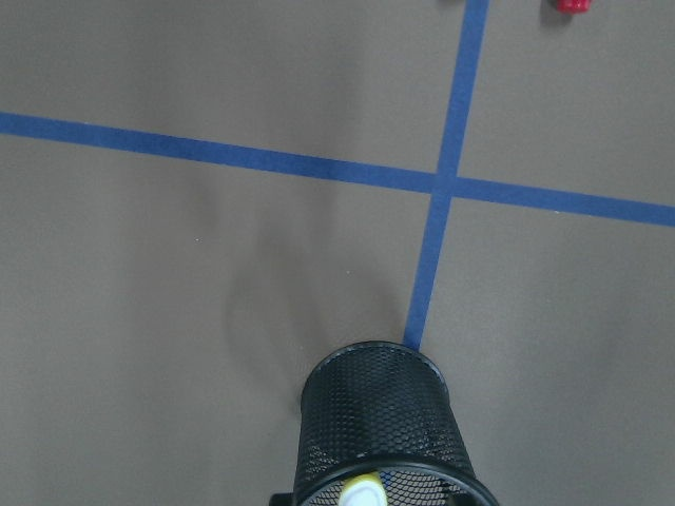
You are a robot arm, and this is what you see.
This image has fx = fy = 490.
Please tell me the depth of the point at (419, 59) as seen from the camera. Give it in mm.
~221 millimetres
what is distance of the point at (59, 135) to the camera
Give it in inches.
~9 inches
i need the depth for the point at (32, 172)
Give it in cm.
~24 centimetres
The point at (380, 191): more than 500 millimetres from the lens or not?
no
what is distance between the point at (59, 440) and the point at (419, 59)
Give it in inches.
~11 inches
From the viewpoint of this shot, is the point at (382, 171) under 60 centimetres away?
yes
